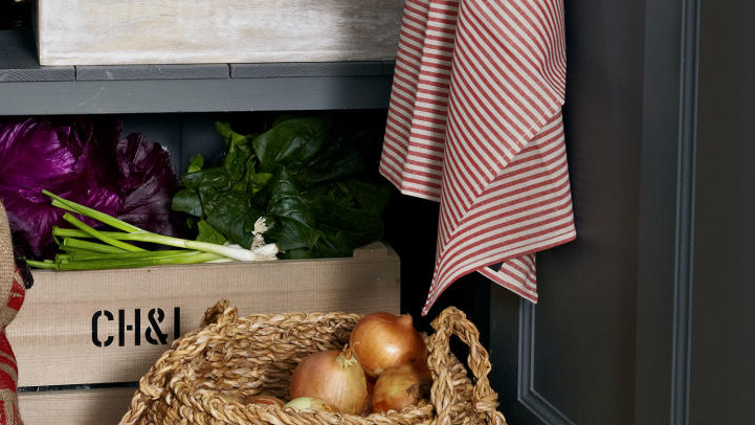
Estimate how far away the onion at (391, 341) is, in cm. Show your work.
Opposite edges: (348, 344), (424, 344)
Real size ~ 8.7 cm
Apparent size = 424 - 348 = 76 px
Focal length ~ 1420 px
Distance = focal length * real size / apparent size = 1420 * 8.7 / 76 = 162.6 cm
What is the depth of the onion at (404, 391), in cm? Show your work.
Opposite edges: (372, 388), (429, 388)
Real size ~ 6.3 cm
Apparent size = 429 - 372 = 57 px
Distance = focal length * real size / apparent size = 1420 * 6.3 / 57 = 156.9 cm
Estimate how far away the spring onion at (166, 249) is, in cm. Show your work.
Opposite edges: (53, 231), (277, 259)
Real size ~ 29.4 cm
Apparent size = sqrt((277 - 53)**2 + (259 - 231)**2) = 226 px
Distance = focal length * real size / apparent size = 1420 * 29.4 / 226 = 184.7 cm
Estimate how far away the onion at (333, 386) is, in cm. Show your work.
Opposite edges: (290, 382), (367, 382)
Real size ~ 8.4 cm
Apparent size = 367 - 290 = 77 px
Distance = focal length * real size / apparent size = 1420 * 8.4 / 77 = 154.9 cm
